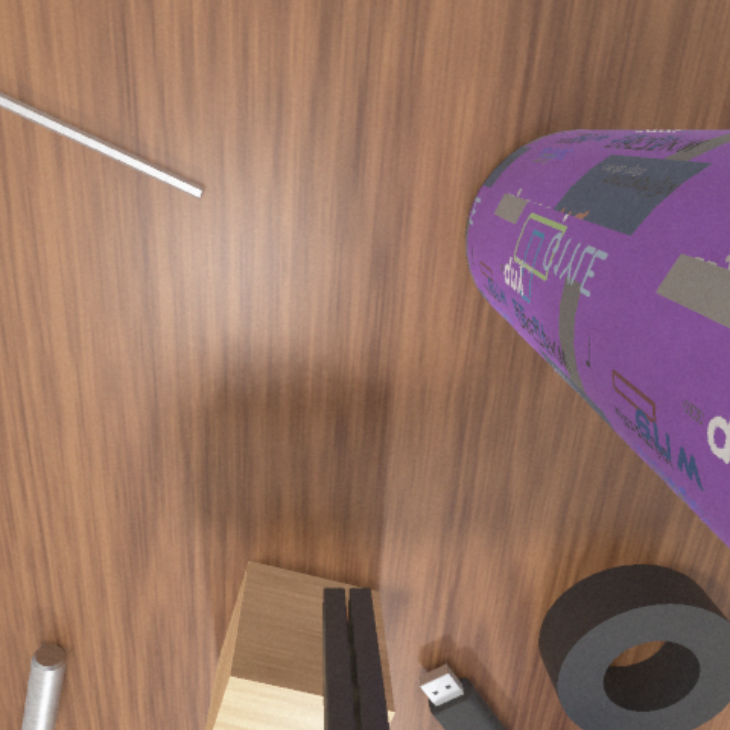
Tell me whether the jaws would still fall short of the driver bit @ <63, 128> once pushed 0.026 m along their axis.
Answer:
yes
Tell me whether the jaws would still fall short of the roll of tape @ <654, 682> once pushed 0.1 m along their axis.
Answer:
no
Tell me whether the jaws would still fall short of the plug once pushed 0.02 m along their axis.
Answer:
yes
Tell me whether the jaws would still fall short of the block once pushed 0.03 m along their axis.
Answer:
no
Tell me whether the jaws would still fall short of the point at <449, 496> once pushed 0.031 m along their axis.
Answer:
yes
Tell me whether the jaws would still fall short of the point at <309, 339> once pushed 0.08 m along their axis.
Answer:
no
